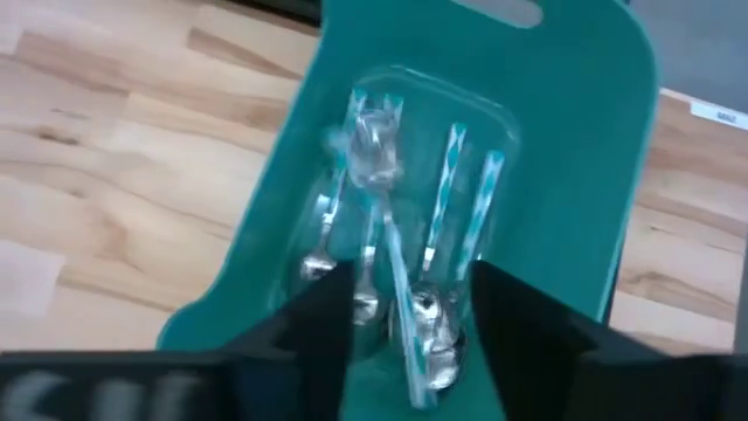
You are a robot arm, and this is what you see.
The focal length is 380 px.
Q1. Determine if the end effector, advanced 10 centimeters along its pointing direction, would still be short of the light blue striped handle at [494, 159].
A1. Yes.

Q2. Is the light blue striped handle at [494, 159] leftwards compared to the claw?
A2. No.

